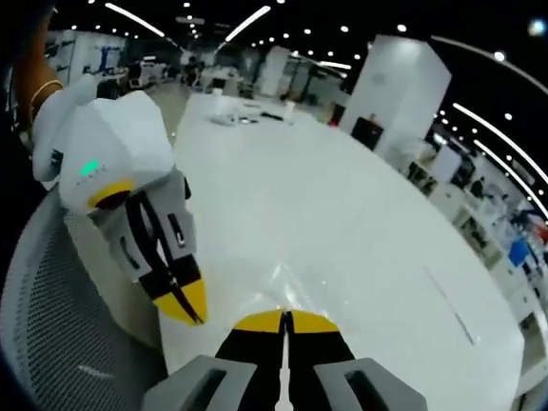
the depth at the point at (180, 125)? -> around 23.7 inches
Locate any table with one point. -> (360, 215)
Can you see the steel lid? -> no
